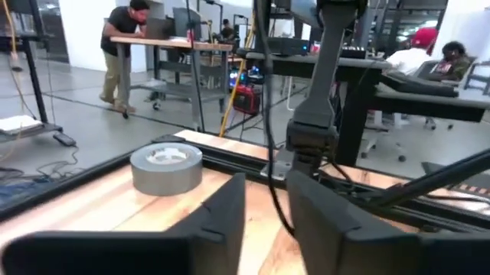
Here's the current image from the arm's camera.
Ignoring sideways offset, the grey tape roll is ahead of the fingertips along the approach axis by 324 mm.
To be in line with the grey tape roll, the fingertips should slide 163 mm left.
